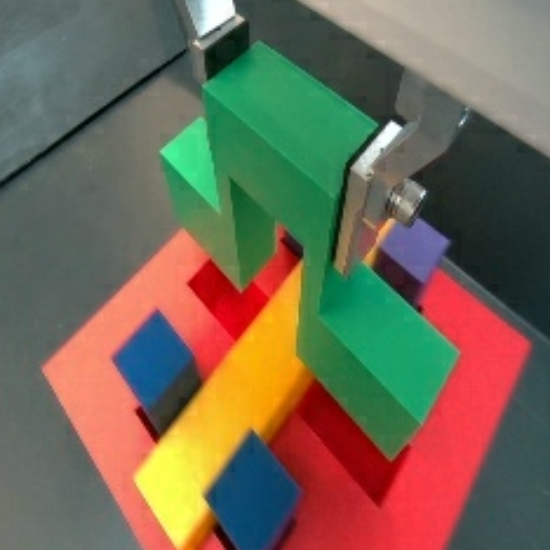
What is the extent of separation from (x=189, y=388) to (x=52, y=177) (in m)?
0.29

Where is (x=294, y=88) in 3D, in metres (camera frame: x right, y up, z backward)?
(0.008, 0.053, -0.137)

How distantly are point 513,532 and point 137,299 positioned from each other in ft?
0.92

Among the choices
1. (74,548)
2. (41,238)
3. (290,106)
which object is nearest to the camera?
(290,106)

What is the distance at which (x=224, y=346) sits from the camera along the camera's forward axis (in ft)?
0.80

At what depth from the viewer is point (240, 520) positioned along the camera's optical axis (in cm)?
15.0

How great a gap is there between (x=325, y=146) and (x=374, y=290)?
0.208 ft

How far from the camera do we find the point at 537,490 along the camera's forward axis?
26.0cm

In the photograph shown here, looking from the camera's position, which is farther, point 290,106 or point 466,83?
point 290,106

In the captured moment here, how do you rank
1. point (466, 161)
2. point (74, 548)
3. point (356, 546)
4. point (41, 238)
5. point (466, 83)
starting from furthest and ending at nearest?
1. point (41, 238)
2. point (466, 161)
3. point (74, 548)
4. point (356, 546)
5. point (466, 83)

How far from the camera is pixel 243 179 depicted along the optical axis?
151 mm

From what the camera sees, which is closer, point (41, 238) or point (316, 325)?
point (316, 325)

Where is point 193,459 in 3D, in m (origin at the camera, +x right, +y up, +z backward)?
(-0.041, -0.070, -0.186)

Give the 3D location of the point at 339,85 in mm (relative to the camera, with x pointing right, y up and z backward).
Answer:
(63, 140, -358)

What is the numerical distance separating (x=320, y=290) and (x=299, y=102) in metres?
0.06

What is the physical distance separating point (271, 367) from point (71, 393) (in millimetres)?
130

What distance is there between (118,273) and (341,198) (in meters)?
0.27

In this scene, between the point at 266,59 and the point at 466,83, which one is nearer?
the point at 466,83

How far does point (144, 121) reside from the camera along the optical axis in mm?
420

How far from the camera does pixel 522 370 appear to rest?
0.30m

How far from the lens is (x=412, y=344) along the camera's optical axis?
0.511ft

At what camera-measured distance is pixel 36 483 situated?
10.08 inches

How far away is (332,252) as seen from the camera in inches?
5.44
